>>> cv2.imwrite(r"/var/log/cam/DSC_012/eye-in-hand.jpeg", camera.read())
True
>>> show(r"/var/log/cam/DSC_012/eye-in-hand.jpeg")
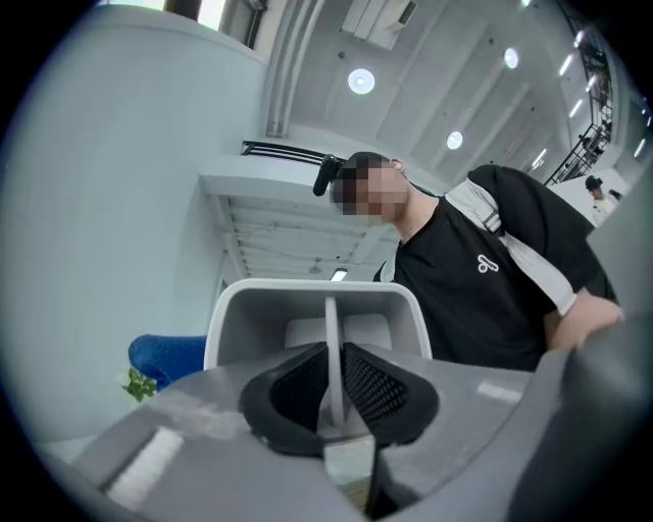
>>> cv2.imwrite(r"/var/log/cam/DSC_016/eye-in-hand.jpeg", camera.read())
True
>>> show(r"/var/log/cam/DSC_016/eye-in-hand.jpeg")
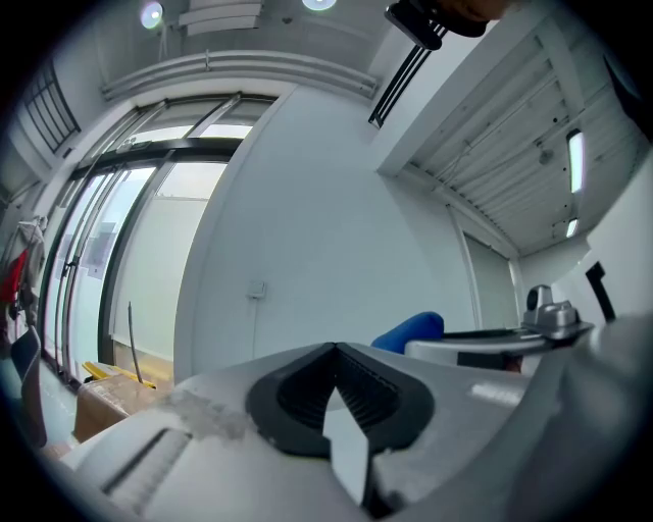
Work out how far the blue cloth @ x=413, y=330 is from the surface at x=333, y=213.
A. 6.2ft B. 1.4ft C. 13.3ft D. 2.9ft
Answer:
D
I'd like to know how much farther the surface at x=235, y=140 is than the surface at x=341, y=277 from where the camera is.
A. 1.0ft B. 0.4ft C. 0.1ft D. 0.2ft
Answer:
A
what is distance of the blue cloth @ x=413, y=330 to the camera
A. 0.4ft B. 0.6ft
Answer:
A
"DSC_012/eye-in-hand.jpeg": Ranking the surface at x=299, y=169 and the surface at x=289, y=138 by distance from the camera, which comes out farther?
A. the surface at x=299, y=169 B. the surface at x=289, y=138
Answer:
B
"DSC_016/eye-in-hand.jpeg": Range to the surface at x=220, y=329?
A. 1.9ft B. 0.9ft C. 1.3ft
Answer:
A
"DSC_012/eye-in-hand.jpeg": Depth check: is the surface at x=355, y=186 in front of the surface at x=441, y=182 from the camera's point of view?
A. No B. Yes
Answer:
B
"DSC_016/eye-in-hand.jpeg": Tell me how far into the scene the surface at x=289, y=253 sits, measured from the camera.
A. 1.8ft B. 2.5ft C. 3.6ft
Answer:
B
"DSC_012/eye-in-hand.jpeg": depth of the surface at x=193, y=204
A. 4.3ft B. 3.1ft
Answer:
B
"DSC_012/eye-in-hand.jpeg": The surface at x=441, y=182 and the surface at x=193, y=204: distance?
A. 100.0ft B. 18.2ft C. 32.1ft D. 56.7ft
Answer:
B
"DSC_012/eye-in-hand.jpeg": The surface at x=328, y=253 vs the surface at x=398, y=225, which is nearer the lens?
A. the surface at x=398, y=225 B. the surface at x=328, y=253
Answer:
A
